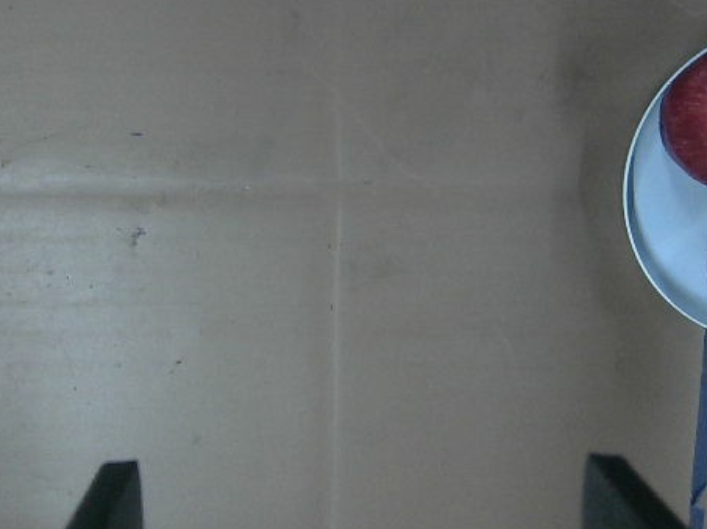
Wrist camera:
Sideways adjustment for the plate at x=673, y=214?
Right: 20.2 centimetres.
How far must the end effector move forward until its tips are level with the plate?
27.0 centimetres.
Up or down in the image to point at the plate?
Up.
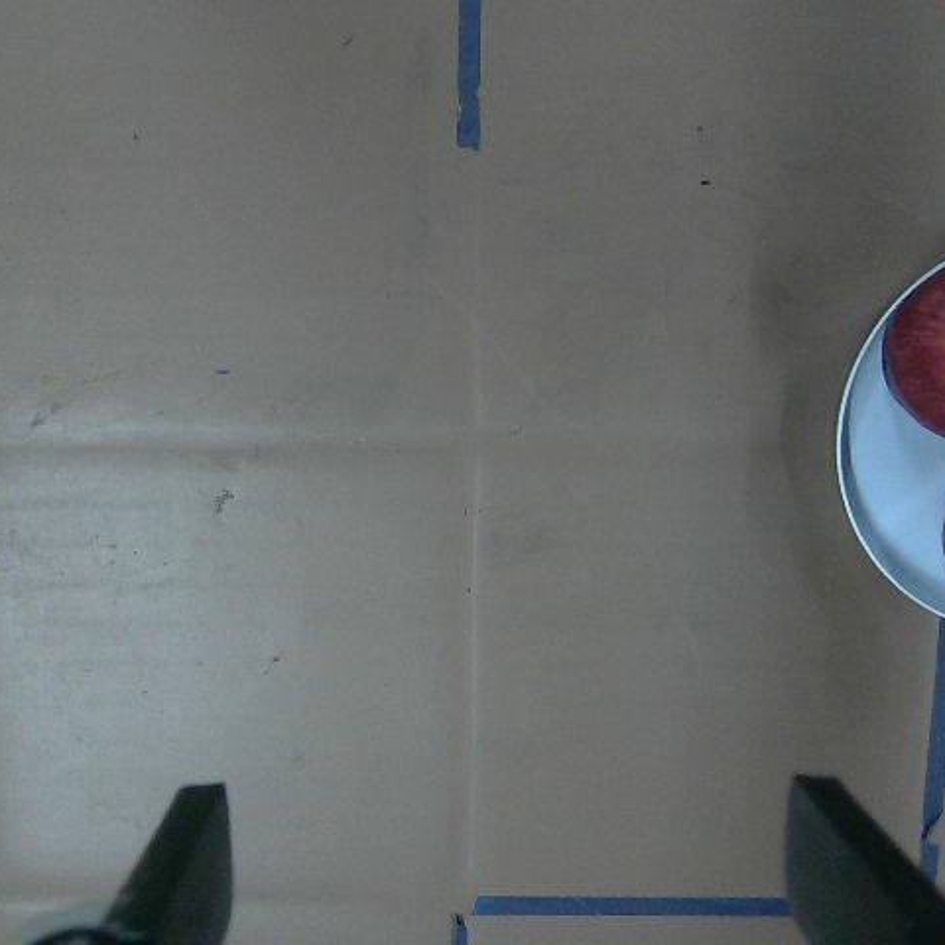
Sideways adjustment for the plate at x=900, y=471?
Right: 20.2 centimetres.
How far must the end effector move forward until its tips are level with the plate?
27.0 centimetres.
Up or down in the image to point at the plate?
Up.
